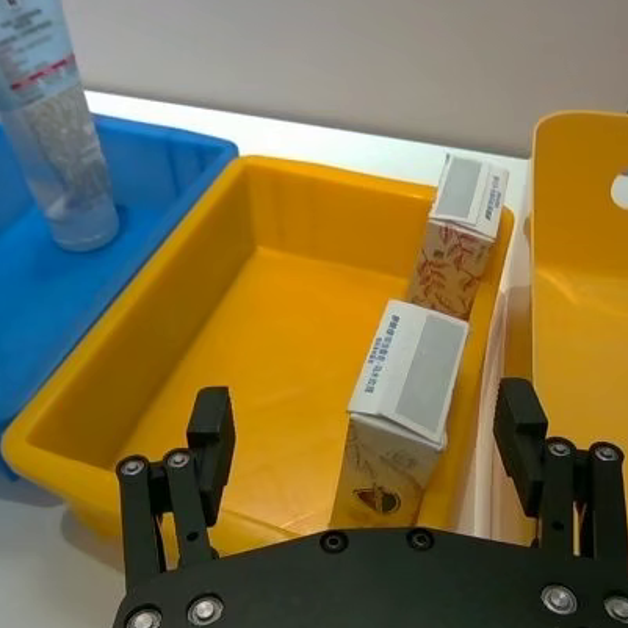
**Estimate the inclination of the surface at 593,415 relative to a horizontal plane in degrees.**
2

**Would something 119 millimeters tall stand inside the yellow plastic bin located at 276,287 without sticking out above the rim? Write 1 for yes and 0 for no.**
0

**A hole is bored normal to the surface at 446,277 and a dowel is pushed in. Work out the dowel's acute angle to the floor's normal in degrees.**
85

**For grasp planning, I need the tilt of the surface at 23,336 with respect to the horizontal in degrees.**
1

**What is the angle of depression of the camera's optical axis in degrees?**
45

